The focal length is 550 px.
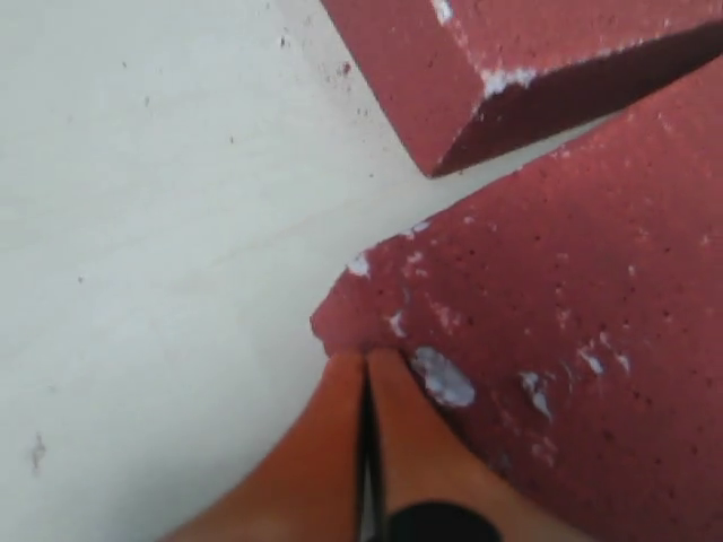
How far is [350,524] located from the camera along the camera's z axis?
0.199 feet

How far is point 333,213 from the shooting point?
180 mm

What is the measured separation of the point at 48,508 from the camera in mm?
128

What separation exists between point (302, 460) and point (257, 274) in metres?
0.094

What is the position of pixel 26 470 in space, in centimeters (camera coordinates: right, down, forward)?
(-7.7, 5.2, 12.9)

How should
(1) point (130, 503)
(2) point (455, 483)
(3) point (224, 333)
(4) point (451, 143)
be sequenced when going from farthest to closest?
(4) point (451, 143), (3) point (224, 333), (1) point (130, 503), (2) point (455, 483)

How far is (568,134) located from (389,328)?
14.9 centimetres

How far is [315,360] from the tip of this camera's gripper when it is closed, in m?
0.042

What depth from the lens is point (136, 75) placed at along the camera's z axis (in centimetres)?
18.0

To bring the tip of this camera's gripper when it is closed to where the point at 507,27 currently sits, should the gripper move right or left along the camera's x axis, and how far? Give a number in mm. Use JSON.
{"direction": "right", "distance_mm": 43}

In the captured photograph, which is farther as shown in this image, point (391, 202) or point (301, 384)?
point (391, 202)

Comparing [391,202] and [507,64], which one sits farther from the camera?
[391,202]

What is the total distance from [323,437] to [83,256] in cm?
10.2

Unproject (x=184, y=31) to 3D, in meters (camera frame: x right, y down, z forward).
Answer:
(-0.060, -0.074, 0.193)

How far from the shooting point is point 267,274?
0.165 meters

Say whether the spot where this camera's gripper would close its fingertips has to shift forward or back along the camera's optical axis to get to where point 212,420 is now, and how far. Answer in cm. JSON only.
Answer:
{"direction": "forward", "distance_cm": 2.5}

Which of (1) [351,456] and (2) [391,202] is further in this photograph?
(2) [391,202]

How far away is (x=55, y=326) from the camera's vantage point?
14.3cm

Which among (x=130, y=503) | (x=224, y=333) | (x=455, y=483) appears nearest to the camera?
(x=455, y=483)

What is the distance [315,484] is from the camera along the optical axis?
6.9cm

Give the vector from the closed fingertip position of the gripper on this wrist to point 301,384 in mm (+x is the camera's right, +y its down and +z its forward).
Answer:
(-18, 7, 35)

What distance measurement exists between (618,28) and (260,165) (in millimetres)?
124

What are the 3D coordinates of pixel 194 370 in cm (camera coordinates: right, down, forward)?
(-4.4, 3.3, 14.9)

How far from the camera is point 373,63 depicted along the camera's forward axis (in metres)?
0.202

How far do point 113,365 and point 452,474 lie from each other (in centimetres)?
10.4

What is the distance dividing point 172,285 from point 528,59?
0.121 metres

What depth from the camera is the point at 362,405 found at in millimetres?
95
